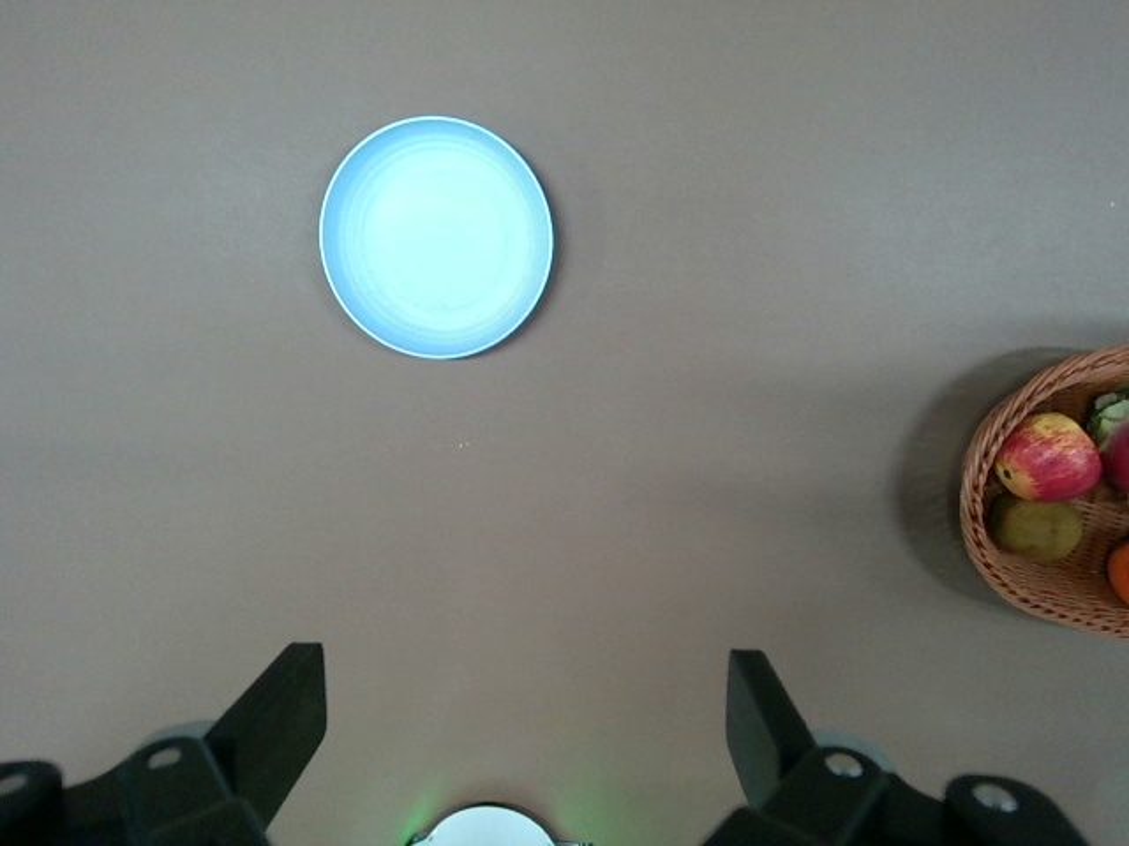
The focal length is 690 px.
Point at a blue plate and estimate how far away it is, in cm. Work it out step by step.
Location: (436, 224)
Edge pixels: (351, 152), (521, 322)
Apparent size = √((521 - 351)² + (322 - 152)²) = 240 px
Real size ≈ 20.0 cm
Distance = focal length × real size / apparent size = 690 × 20.0 / 240 = 57.5 cm
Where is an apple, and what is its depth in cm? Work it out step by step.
Location: (1048, 462)
Edge pixels: (1018, 424), (1073, 495)
Apparent size = √((1073 - 1018)² + (495 - 424)²) = 90 px
Real size ≈ 6.9 cm
Distance = focal length × real size / apparent size = 690 × 6.9 / 90 = 52.9 cm
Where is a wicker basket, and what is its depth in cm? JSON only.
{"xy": [1068, 591], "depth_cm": 61.7}
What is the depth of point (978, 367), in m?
0.611
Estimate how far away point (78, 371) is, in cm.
63.2
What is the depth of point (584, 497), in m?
0.644
